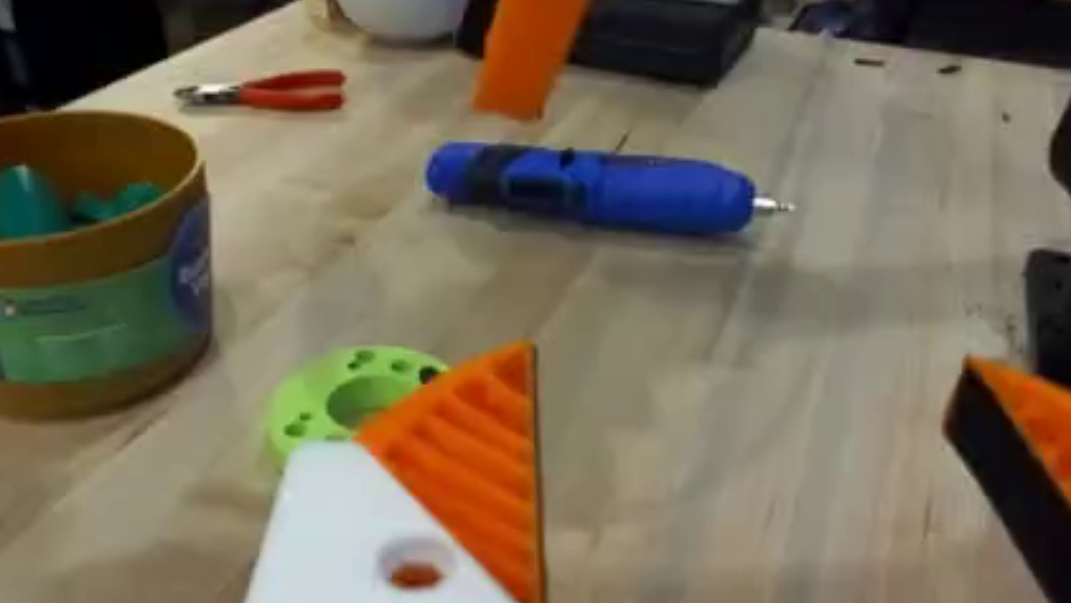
Query: Check whether the width of the screwdriver is under 0.07m.
A) No B) Yes
Result: B)
Query: Quick check: how far is the can seen at column 44, row 260 from the screwdriver seen at column 586, row 187?
A) 0.31m B) 0.62m C) 0.15m D) 0.07m
Result: A)
Query: Could you check which is nearer to the camera, the screwdriver or the can?
A) the screwdriver B) the can
Result: B)
Query: The length of the screwdriver is what?
A) 0.91m B) 0.44m C) 0.21m
Result: C)
